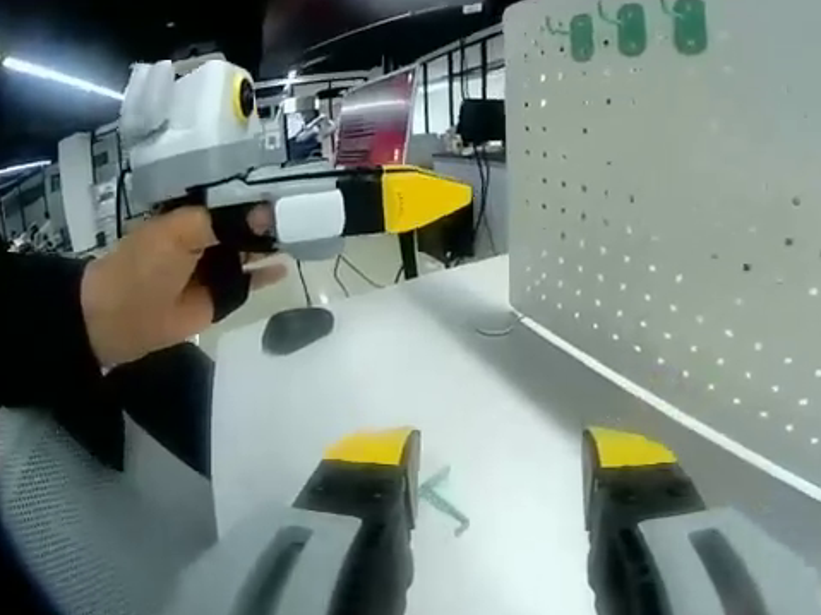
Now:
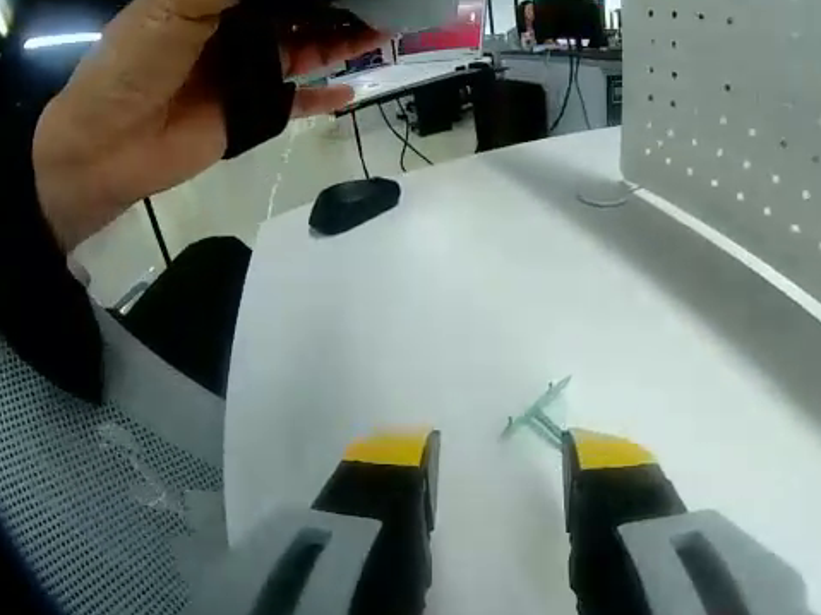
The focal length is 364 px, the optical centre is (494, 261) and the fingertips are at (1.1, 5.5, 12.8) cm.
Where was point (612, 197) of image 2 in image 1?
[501, 327]
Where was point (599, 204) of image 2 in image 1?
[490, 333]
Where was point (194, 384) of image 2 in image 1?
[184, 464]
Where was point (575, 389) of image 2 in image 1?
[456, 475]
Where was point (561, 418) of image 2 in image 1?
[447, 495]
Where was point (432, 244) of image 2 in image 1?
[359, 363]
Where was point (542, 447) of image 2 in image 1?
[434, 512]
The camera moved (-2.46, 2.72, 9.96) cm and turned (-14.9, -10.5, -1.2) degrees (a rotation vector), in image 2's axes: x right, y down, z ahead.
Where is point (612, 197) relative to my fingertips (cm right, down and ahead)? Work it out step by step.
Match in image 1: (501, 327)
Lens distortion: too large to triangulate
Depth by eye: about 33.2 cm
Right of the camera: about 11.3 cm
Down from the camera: about -6.1 cm
From the fingertips = (right, down, depth) - fingertips = (11.3, -6.1, 33.2) - (1.1, 5.5, 12.8) = (10.2, -11.6, 20.4) cm
Between the fingers? no
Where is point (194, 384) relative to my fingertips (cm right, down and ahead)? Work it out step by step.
Match in image 1: (184, 464)
Lens distortion: too large to triangulate
Depth by eye: about 16.6 cm
Right of the camera: about -19.6 cm
Down from the camera: about 8.1 cm
From the fingertips = (right, down, depth) - fingertips = (-19.6, 8.1, 16.6) - (1.1, 5.5, 12.8) = (-20.7, 2.6, 3.8) cm
Between the fingers? no
